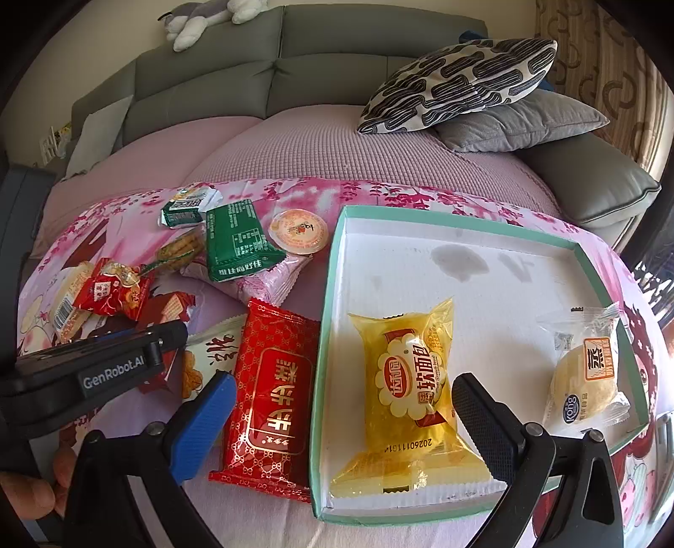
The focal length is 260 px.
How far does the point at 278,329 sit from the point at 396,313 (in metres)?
0.085

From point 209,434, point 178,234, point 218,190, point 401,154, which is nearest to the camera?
point 209,434

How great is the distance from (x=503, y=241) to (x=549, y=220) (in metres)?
0.163

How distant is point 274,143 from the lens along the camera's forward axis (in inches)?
16.64

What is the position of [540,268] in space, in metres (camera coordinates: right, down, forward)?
(0.221, -0.012, 0.220)

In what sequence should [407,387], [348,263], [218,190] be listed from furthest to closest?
[218,190] > [348,263] > [407,387]

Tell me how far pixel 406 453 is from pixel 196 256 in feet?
0.669

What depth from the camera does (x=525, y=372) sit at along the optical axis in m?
0.146

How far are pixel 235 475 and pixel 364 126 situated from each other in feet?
1.662

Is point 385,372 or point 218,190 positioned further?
point 218,190

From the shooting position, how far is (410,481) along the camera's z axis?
88 millimetres

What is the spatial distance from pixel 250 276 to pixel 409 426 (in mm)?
139

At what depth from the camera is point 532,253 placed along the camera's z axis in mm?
234

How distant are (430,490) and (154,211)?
1.406ft

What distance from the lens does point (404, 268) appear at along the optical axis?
215 millimetres

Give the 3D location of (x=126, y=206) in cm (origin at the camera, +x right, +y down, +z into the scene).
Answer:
(-35.0, -12.3, 31.9)

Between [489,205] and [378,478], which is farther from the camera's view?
[489,205]

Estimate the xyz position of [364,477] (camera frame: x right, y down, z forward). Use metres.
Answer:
(0.012, 0.093, 0.092)

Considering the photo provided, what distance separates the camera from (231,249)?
158 mm

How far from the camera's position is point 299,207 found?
0.280 meters

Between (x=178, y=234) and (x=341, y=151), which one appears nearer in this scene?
(x=178, y=234)

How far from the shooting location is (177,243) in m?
0.195

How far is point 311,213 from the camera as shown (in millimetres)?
220
